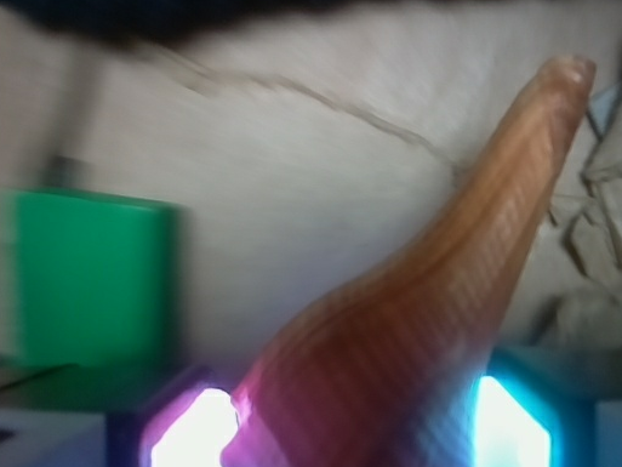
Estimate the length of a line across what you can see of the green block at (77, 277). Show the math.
Physical size: about 3.2 cm
Opposite edges: (17, 276), (177, 279)
Size in the image = sqrt((177 - 17)^2 + (279 - 276)^2) = 160 px
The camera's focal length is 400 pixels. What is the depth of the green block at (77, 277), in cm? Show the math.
Depth = focal length * physical size / size in the image = 400 * 3.2 / 160 = 8.0 cm
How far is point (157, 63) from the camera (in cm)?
7.9
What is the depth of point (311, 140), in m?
0.080
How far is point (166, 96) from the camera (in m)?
0.080
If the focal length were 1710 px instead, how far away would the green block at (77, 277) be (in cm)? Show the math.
Depth = focal length * physical size / size in the image = 1710 * 3.2 / 160 = 34.2 cm
